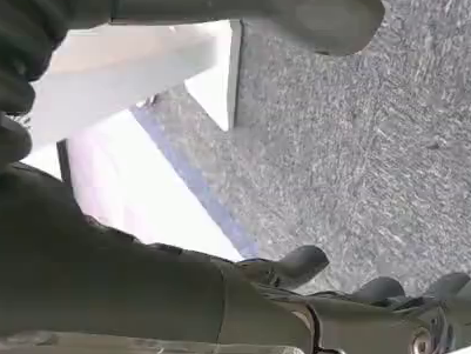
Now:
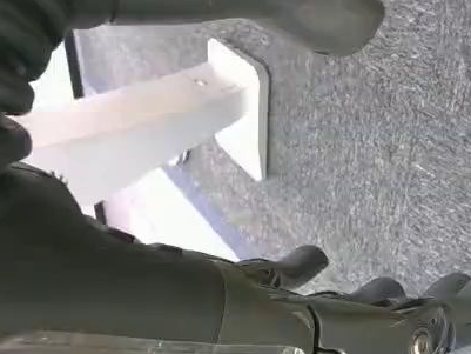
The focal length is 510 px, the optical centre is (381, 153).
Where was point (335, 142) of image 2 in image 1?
[302, 100]
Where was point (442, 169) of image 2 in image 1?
[401, 136]
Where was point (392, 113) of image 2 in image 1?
[359, 77]
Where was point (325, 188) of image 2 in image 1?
[290, 144]
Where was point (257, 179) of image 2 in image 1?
[224, 128]
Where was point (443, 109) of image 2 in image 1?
[407, 79]
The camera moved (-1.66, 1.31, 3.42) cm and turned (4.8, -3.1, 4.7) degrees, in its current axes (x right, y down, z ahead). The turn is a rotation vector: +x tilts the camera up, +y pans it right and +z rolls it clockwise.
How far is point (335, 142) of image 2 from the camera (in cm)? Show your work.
Match in image 1: (302, 100)
Lens distortion: small
With the camera's turn undone = (302, 100) rotated by (-4.8, 3.1, -4.7) degrees = (328, 149)
Shift in x = 328 - 335 = -7 px, too small to triangulate
Estimated depth ≈ 102.3 cm
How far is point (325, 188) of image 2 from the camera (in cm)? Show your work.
Match in image 1: (290, 144)
Lens distortion: small
With the camera's turn undone = (290, 144) rotated by (-4.8, 3.1, -4.7) degrees = (319, 193)
Shift in x = 319 - 325 = -6 px, too small to triangulate
Estimated depth ≈ 108.7 cm
